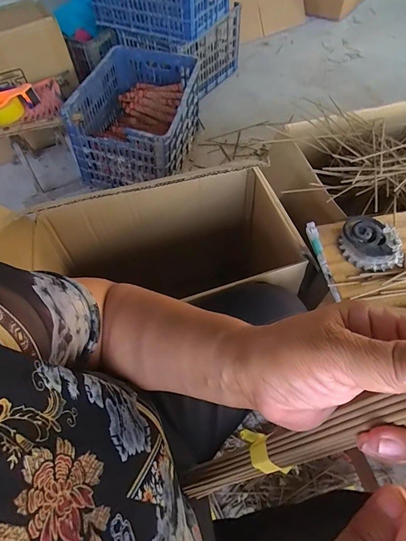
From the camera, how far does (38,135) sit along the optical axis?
111.8 centimetres

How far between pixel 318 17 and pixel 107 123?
130.9 centimetres

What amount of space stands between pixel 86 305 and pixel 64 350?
41 millimetres

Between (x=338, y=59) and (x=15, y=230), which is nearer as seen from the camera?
(x=15, y=230)

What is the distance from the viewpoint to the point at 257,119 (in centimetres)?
140.7

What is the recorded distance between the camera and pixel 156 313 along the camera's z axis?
25.8 centimetres

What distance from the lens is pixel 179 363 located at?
0.231m

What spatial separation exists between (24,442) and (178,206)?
24.32 inches

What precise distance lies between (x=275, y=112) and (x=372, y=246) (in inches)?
45.72

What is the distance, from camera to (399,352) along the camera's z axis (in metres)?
0.137

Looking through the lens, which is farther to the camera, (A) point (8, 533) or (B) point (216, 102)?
(B) point (216, 102)

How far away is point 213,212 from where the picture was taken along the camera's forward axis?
0.765 metres

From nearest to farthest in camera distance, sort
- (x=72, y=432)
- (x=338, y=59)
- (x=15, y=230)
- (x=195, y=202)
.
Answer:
(x=72, y=432), (x=15, y=230), (x=195, y=202), (x=338, y=59)

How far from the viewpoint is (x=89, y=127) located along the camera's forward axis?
1098 millimetres

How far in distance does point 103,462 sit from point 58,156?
4.236ft

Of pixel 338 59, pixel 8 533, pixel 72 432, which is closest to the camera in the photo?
pixel 8 533

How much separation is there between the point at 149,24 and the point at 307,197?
3.222ft

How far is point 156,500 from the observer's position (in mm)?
221

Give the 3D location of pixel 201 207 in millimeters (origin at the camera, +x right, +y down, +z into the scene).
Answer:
(-4, -144, 750)

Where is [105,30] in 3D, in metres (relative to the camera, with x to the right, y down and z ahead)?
(-0.372, -0.915, 1.247)

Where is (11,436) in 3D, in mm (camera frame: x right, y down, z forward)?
(-93, 81, 159)

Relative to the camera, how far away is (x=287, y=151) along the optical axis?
2.285 feet

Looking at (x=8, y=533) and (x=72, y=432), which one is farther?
(x=72, y=432)
